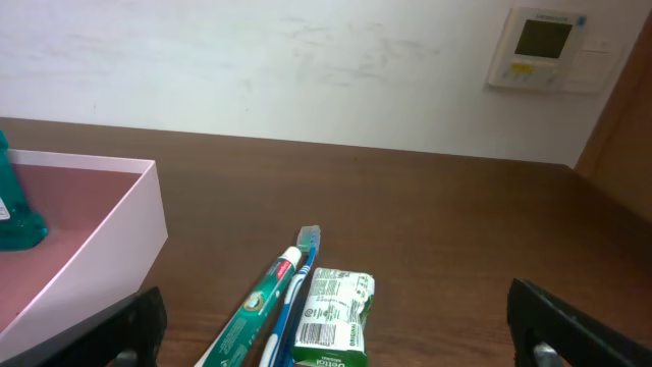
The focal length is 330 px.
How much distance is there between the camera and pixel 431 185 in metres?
0.534

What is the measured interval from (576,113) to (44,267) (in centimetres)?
83.5

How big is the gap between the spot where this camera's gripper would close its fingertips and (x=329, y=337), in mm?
161

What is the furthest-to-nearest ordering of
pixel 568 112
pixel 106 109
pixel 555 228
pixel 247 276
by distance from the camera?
pixel 568 112
pixel 106 109
pixel 555 228
pixel 247 276

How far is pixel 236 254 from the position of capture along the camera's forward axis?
1.143 ft

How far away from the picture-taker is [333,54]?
1.809 ft

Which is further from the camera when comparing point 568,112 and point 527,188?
point 568,112

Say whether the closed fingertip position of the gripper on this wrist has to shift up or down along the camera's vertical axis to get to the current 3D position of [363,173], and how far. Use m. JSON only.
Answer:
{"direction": "up", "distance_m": 0.049}

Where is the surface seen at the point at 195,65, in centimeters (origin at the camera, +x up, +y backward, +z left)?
(19.4, -55.0, 21.4)

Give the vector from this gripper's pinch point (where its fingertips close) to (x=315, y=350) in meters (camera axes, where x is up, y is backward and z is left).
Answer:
(-0.084, -0.138, 0.005)

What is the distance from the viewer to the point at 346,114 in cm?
60.6

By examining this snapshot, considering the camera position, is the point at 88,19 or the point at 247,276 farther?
the point at 88,19

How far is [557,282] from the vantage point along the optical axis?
368 mm

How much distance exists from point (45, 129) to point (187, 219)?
1.220 feet

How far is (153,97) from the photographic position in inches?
22.50

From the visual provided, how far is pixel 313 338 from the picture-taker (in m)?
0.238

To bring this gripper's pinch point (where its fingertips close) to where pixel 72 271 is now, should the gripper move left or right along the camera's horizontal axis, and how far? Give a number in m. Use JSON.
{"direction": "left", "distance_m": 0.155}

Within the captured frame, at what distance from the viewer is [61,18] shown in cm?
50.5

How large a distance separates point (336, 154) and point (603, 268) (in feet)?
1.327

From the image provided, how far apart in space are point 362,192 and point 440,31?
0.300m

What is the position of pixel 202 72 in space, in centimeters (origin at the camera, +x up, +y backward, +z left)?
(18.4, -55.6, 20.4)

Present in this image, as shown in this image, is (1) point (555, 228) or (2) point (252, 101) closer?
(1) point (555, 228)

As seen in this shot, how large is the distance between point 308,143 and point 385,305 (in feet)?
1.226

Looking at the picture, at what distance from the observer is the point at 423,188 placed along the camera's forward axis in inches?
20.64

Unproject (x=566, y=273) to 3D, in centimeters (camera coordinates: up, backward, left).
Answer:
(-10.7, -38.2, -28.5)

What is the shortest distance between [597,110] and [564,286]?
1.457ft

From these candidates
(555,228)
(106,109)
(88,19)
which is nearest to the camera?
(555,228)
